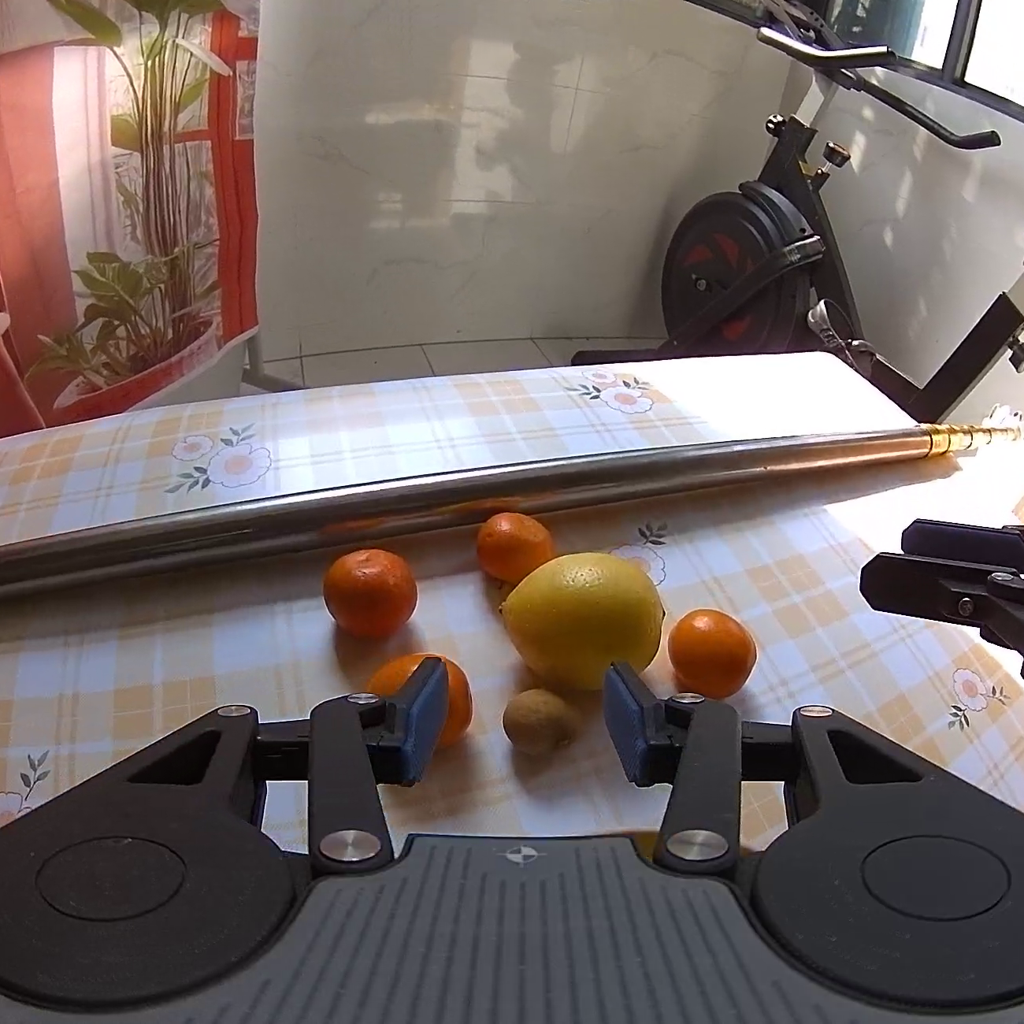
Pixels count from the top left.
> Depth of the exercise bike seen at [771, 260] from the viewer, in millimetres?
1004
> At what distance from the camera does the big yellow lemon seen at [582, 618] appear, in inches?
8.4
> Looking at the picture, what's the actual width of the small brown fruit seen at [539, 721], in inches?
1.0
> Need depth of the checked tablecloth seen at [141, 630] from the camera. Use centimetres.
22.1
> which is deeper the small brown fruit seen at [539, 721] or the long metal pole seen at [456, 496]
long metal pole
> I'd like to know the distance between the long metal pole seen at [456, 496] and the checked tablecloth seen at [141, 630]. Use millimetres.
163
